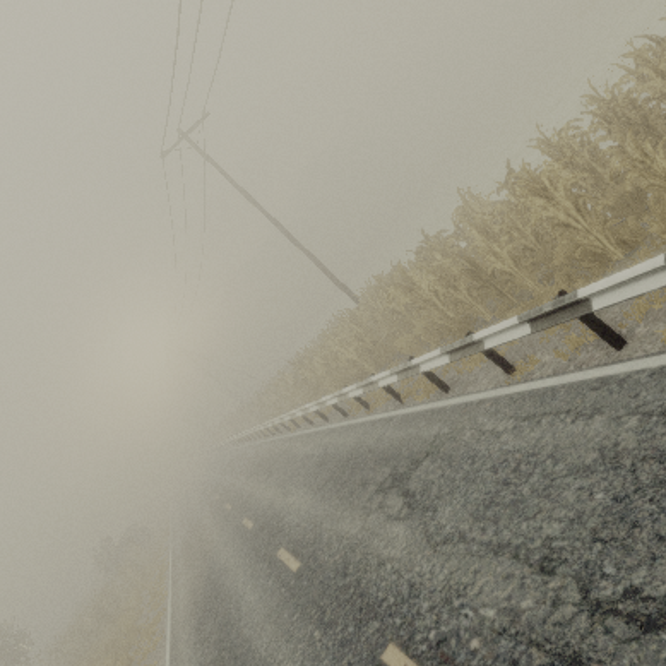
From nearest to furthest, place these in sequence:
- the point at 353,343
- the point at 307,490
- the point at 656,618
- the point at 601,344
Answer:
1. the point at 656,618
2. the point at 601,344
3. the point at 307,490
4. the point at 353,343

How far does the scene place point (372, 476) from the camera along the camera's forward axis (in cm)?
960

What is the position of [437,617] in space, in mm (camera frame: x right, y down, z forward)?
(938, 2643, 5157)

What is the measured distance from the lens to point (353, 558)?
765 centimetres

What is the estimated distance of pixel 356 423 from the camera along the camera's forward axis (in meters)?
13.7

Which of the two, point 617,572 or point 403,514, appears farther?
point 403,514

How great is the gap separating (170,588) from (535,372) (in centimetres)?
1729

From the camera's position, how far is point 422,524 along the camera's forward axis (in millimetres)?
6758

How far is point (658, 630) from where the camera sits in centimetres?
340

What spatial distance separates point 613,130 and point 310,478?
922 cm

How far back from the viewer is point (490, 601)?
15.6ft

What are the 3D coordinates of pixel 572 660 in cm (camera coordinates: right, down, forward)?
(152, 212, 369)

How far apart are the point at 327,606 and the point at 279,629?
1337mm

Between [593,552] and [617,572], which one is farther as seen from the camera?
[593,552]

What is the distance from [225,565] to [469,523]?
10.1 metres

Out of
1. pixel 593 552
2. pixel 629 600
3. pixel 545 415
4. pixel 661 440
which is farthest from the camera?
pixel 545 415

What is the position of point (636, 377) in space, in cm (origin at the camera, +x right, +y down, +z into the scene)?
(287, 44, 563)

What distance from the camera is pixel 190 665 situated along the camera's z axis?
10590mm

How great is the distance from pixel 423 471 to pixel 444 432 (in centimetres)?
81

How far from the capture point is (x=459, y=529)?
19.6ft

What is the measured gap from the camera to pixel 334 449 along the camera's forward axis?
1346cm

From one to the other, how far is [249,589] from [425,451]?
16.6ft

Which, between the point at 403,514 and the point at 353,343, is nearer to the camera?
the point at 403,514
